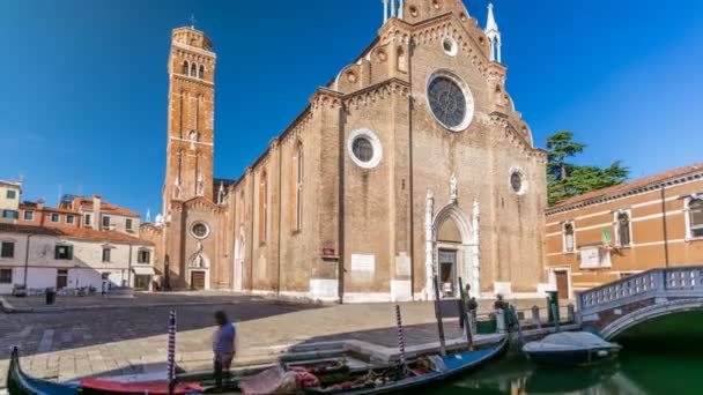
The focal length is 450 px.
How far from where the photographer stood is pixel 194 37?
161ft

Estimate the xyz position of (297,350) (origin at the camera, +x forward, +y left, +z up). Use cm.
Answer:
(916, 110, -314)

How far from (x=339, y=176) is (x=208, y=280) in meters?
24.9

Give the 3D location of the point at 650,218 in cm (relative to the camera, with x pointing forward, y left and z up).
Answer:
(2033, -1362, -97)

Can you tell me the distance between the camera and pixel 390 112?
904 inches

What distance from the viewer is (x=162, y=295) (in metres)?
31.0

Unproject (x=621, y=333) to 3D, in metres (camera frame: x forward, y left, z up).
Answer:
(12.86, -7.78, -3.92)

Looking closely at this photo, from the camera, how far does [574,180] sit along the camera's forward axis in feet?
118

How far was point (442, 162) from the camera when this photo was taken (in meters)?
24.6

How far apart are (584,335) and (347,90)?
15.0 meters

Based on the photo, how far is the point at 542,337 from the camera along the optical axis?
40.8 feet

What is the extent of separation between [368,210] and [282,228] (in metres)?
6.25

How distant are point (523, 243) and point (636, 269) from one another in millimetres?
6775

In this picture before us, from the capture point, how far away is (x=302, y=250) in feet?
71.2

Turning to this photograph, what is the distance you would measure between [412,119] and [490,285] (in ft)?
34.0

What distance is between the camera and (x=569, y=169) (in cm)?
3784

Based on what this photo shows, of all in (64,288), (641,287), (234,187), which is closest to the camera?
(641,287)

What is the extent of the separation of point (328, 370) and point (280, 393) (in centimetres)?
164

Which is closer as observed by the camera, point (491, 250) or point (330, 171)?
point (330, 171)

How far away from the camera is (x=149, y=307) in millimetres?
19125

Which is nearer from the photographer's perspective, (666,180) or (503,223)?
(666,180)

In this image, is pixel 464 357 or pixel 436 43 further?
pixel 436 43

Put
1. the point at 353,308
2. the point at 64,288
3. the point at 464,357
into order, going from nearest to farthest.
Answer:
the point at 464,357 → the point at 353,308 → the point at 64,288
